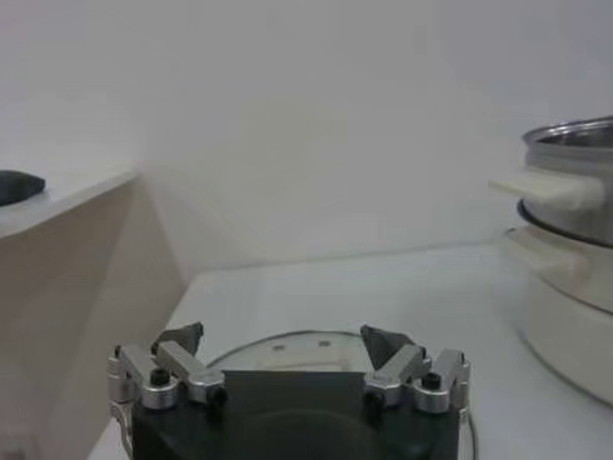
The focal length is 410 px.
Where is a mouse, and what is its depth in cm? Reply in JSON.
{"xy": [4, 188], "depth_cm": 49.2}
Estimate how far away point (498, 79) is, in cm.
64.9
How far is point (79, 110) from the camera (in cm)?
68.5
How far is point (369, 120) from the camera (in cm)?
67.6
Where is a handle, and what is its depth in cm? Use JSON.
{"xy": [568, 191], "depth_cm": 30.6}
